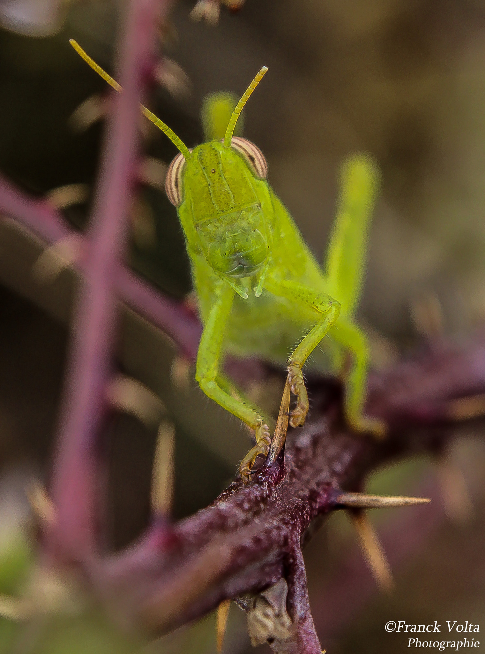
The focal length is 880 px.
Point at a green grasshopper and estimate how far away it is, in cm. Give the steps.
Pixel: (266, 269)
Edges: (74, 43), (355, 429)
Span in the image = √((355 - 74)² + (429 - 43)²) = 477 px
Actual span ≈ 2.8 cm
Depth = focal length · actual span / span in the image = 880 · 2.8 / 477 = 5.2 cm
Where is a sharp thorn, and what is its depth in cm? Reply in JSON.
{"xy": [164, 469], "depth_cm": 4.1}
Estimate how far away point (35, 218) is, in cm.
5.5
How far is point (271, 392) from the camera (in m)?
0.058
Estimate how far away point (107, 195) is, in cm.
5.3
